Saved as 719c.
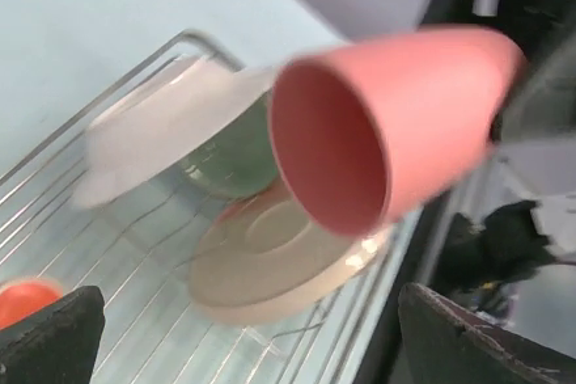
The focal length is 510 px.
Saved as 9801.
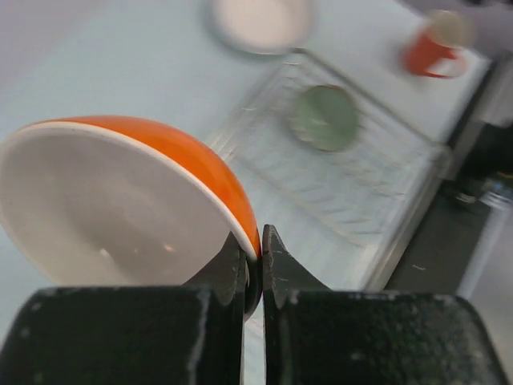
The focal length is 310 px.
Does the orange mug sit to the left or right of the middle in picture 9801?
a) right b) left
a
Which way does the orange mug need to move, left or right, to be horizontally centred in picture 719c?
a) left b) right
a
